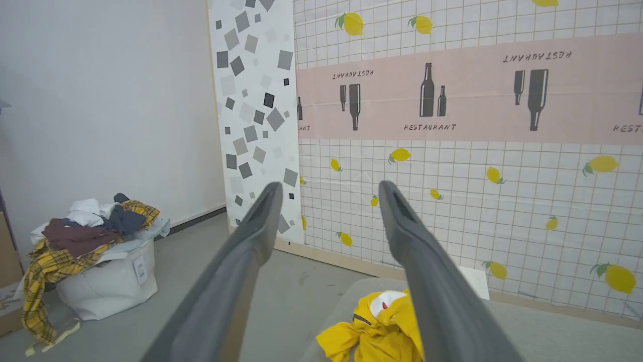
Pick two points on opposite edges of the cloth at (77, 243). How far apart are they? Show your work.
Physical span ≈ 10.1 cm
Edges: (75, 257), (82, 226)
Apparent span = √((82 - 75)² + (257 - 226)²) = 32 px
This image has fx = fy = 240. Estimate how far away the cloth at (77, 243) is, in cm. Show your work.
Depth = focal length · physical span / apparent span = 240 · 10.1 / 32 = 75.8 cm
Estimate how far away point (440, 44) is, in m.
0.80
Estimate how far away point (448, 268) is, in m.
0.07
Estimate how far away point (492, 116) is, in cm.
77.2
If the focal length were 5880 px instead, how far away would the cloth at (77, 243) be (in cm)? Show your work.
Depth = focal length · physical span / apparent span = 5880 · 10.1 / 32 = 1855.9 cm
